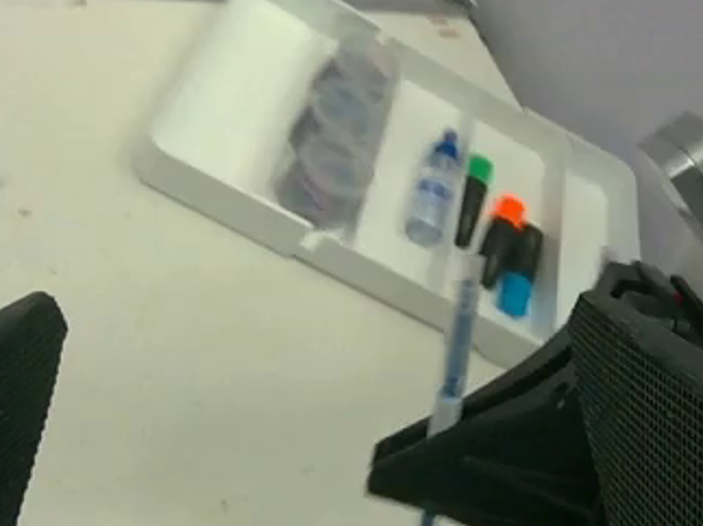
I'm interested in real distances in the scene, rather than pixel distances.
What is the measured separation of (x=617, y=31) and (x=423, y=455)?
0.669m

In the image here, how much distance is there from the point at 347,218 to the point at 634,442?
546 mm

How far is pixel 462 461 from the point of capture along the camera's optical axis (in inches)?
11.89

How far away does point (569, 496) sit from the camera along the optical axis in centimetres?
29.6

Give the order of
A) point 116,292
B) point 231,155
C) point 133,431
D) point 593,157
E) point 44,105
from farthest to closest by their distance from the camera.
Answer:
point 593,157
point 231,155
point 44,105
point 116,292
point 133,431

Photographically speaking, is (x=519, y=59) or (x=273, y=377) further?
(x=519, y=59)

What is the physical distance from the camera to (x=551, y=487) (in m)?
0.297

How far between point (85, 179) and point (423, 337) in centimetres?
27.9

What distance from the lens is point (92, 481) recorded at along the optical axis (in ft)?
1.627

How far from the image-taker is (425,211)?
0.706m

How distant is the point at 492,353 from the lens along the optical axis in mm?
679

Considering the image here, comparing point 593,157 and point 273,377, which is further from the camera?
point 593,157

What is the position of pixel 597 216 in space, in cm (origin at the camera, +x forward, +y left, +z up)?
(85.1, -24.7, 4.7)

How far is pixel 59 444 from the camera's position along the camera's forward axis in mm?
498

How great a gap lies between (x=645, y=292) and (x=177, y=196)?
15.75 inches

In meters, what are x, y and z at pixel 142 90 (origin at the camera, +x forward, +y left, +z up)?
(0.666, 0.165, 0.137)

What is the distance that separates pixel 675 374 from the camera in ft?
0.355

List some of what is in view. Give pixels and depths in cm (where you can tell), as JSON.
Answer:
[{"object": "pen", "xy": [451, 381]}, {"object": "tray", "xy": [214, 77], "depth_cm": 70.8}]
